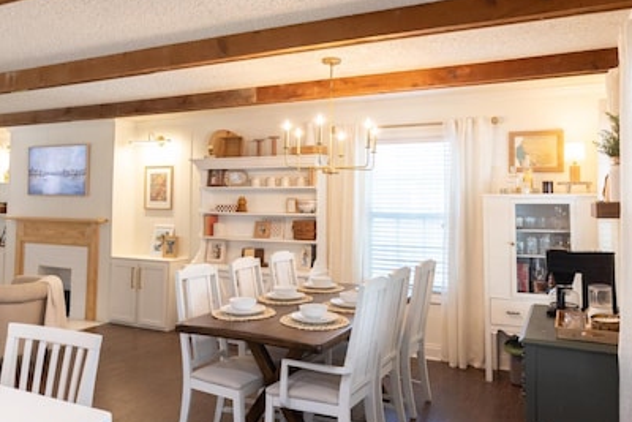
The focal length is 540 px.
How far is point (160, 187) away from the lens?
263 inches

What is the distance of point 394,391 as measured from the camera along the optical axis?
145 inches

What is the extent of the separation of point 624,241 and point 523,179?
262 cm

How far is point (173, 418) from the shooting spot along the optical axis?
3.80 m

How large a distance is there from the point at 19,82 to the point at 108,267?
2.84 m

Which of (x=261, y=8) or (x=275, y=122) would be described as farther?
(x=275, y=122)

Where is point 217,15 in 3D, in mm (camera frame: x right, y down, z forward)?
(-579, -1149, 3054)

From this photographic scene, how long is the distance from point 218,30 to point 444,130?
263cm

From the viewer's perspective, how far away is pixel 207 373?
333cm

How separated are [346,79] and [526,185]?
184cm

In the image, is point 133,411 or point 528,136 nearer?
point 133,411

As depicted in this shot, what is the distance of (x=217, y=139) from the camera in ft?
19.8

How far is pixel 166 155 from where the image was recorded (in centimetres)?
667

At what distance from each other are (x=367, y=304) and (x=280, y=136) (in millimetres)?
3408

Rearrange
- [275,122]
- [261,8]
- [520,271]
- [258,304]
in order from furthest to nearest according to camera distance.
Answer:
[275,122] > [520,271] > [258,304] > [261,8]

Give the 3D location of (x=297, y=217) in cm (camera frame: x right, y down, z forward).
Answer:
(-20, 6, 586)

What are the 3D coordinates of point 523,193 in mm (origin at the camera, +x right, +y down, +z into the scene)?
(1789, -159, 4675)

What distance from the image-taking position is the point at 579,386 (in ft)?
7.69

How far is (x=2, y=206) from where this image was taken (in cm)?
802

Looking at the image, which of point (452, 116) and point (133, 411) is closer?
point (133, 411)

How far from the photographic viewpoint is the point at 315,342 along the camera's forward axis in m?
2.90

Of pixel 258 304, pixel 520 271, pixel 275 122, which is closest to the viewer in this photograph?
pixel 258 304

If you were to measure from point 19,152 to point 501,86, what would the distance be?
6.28m
